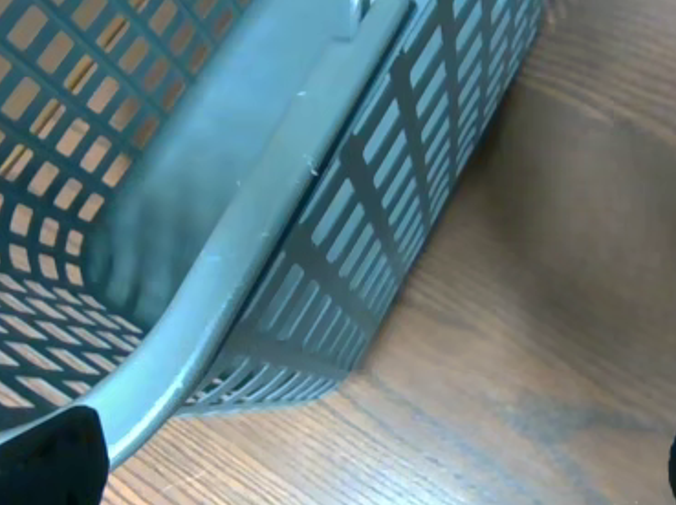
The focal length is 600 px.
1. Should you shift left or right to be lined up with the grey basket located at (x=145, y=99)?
left
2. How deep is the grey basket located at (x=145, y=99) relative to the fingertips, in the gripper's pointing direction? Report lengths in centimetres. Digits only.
37.0
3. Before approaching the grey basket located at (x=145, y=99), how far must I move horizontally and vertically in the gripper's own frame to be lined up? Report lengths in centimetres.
left: 17.8 and down: 3.4
